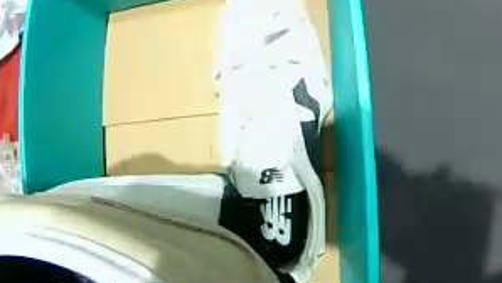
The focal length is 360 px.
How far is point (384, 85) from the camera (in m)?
0.373
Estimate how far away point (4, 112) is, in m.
1.104
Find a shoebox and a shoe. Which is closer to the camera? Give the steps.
Shoebox: pixel (120, 100), depth ≈ 36.9 cm
Shoe: pixel (273, 80), depth ≈ 28.3 cm
Depths: 28.3 < 36.9
Closer to the camera: shoe
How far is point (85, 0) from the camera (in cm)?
31.3
